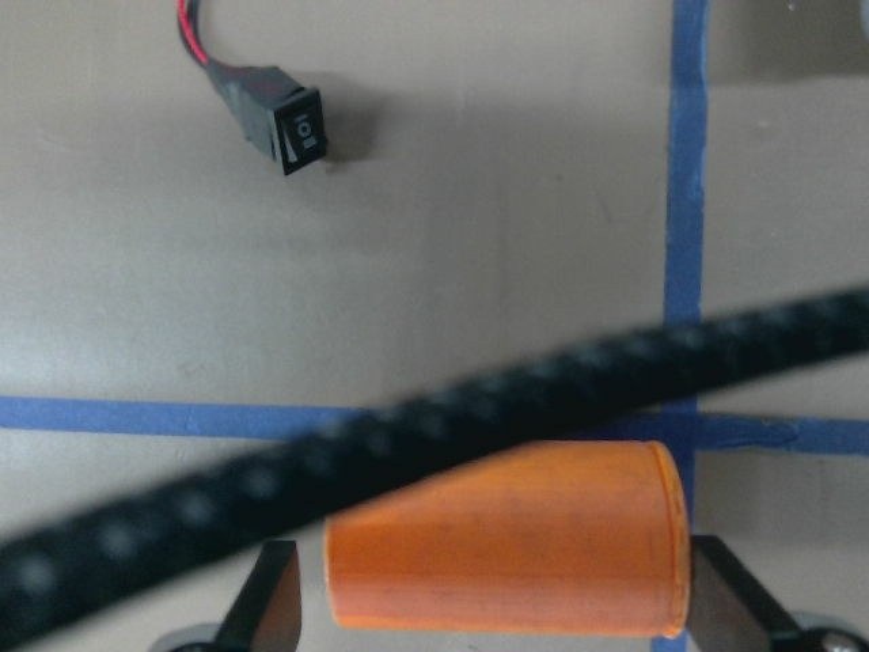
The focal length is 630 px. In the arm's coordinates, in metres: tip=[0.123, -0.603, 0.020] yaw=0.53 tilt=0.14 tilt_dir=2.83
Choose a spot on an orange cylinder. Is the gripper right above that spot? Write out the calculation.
Orange cylinder: at (504, 538)
Where the gripper would land: (487, 554)
Gap right in the image ≈ 0.005 m
Gap up in the image ≈ 0.010 m
Image right, in the arm's axes = (cos(yaw), sin(yaw)) = (cos(0.53), sin(0.53)) = (0.863, 0.506)
Image up, in the arm's axes = (-sin(yaw), cos(yaw)) = (-0.506, 0.863)
Move = gap right * image right + gap up * image up = 0.005 * (0.863, 0.506) + 0.010 * (-0.506, 0.863) = (-0.001, 0.011) m
Target = tip + move = (0.123, -0.603) + (-0.001, 0.011) = (0.122, -0.592) m
Distance to move = sqrt((-0.001)^2 + 0.011^2) = 0.011 m
Lined up (within 0.02 m)? 0.011 < 0.02, so yes
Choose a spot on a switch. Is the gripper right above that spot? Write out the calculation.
Switch: at (292, 128)
Where the gripper would land: (487, 554)
Gap right in the image ≈ -0.048 m
Gap up in the image ≈ 0.110 m
Image right, in the arm's axes = (cos(yaw), sin(yaw)) = (cos(0.53), sin(0.53)) = (0.863, 0.506)
Image up, in the arm's axes = (-sin(yaw), cos(yaw)) = (-0.506, 0.863)
Move = gap right * image right + gap up * image up = -0.048 * (0.863, 0.506) + 0.110 * (-0.506, 0.863) = (-0.097, 0.071) m
Target = tip + move = (0.123, -0.603) + (-0.097, 0.071) = (0.026, -0.532) m
Distance to move = sqrt((-0.097)^2 + 0.071^2) = 0.120 m
Lined up (within 0.02 m)? 0.120 >= 0.02, so no
